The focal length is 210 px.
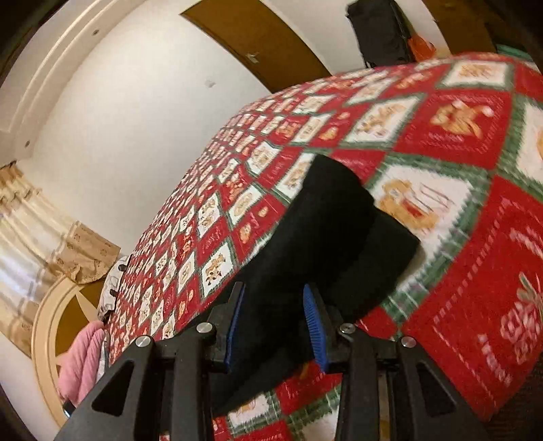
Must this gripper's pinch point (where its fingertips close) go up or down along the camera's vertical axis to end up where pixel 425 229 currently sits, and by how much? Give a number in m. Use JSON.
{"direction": "up", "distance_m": 0.039}

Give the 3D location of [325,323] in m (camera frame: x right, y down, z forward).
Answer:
(0.021, 0.037, 0.079)

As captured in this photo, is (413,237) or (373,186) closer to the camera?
(413,237)

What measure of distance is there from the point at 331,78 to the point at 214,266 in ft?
2.116

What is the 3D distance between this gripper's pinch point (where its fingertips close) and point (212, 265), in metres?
0.228

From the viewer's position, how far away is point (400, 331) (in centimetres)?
8.0

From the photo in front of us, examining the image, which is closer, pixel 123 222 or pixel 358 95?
pixel 358 95

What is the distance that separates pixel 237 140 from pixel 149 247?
2.162ft

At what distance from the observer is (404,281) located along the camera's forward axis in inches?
3.66

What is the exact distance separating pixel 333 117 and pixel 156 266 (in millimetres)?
697

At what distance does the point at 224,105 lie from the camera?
1936mm

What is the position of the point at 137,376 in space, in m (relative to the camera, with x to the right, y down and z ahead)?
(-0.045, 0.047, 0.046)

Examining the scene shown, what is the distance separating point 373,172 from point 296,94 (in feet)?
2.014

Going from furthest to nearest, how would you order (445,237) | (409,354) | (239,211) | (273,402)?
1. (239,211)
2. (273,402)
3. (445,237)
4. (409,354)

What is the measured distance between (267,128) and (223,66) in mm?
1991

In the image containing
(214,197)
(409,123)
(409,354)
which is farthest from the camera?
(214,197)

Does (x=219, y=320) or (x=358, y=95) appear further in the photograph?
(x=358, y=95)

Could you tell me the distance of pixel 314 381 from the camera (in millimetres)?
100

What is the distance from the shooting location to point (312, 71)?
78.76 inches

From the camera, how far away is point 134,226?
200.9 cm

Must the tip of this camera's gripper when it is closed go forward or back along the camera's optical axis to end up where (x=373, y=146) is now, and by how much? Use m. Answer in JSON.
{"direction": "forward", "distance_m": 0.039}

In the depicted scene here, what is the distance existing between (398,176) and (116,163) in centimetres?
248.5

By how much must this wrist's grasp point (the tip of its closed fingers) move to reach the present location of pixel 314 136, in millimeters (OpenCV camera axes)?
(65, -196, 182)

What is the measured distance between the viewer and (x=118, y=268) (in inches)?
48.67

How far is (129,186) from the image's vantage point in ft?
6.040

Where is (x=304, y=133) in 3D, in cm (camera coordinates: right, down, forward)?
(5.7, -18.9, 35.9)

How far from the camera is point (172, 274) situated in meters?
0.486
